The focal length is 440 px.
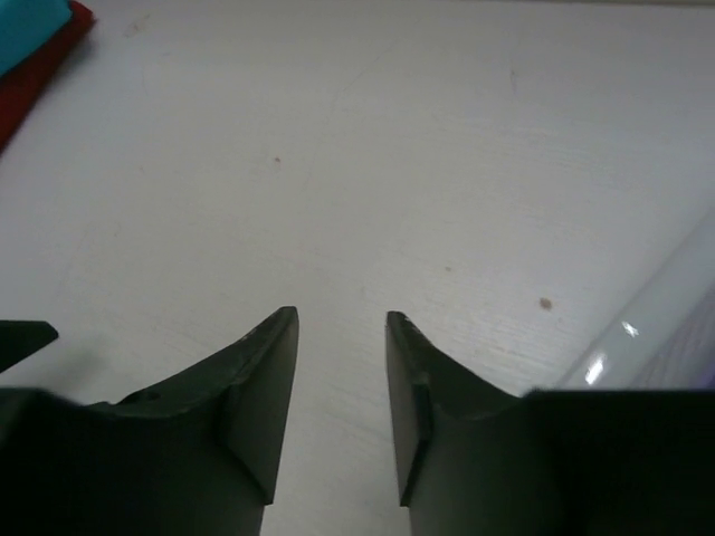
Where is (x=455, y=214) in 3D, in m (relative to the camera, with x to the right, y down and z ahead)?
(0.059, -0.036, 0.267)

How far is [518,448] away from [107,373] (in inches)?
12.74

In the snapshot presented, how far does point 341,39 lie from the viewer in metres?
0.355

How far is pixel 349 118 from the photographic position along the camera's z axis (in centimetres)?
32.0

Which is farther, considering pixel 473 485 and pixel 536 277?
pixel 536 277

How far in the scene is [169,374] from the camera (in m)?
0.284

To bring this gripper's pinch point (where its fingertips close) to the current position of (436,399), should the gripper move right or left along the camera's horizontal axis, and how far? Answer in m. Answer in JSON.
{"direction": "right", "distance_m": 0.020}

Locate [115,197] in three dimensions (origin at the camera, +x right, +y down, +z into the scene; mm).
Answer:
(-203, -65, 363)

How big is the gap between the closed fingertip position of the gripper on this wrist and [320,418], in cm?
11.6

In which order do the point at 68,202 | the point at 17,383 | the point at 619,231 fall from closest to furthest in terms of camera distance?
1. the point at 619,231
2. the point at 17,383
3. the point at 68,202

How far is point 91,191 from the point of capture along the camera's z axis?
0.375m

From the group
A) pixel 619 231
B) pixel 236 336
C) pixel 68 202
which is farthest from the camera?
pixel 68 202

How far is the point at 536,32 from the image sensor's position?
30.0cm

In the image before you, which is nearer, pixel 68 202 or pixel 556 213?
pixel 556 213

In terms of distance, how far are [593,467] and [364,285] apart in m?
0.237

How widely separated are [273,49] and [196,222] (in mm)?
170

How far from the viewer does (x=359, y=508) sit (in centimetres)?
22.2

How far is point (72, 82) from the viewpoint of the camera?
44.8 centimetres

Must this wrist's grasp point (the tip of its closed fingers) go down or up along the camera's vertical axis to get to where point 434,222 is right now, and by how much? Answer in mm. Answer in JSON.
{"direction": "up", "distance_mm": 49}

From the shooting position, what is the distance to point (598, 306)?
22.4 cm

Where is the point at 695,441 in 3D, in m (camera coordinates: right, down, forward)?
(0.025, 0.013, 0.032)

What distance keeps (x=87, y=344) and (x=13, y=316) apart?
8.7cm

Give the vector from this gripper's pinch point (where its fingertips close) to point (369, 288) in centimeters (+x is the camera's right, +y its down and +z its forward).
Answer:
(1.3, -0.8, 11.6)

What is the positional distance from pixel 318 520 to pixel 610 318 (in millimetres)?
182

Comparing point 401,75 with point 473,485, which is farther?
point 401,75

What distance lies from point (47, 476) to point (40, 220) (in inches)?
16.98

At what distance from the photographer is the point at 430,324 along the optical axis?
0.809 feet
